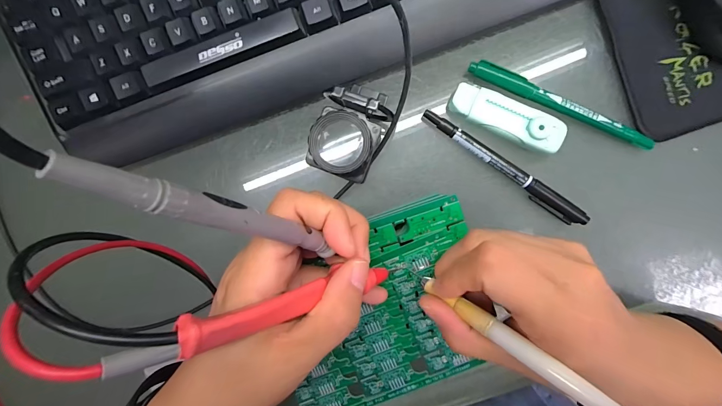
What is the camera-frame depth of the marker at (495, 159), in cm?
23.5
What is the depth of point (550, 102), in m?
0.226
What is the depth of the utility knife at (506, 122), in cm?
23.0
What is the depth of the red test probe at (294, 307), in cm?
14.2
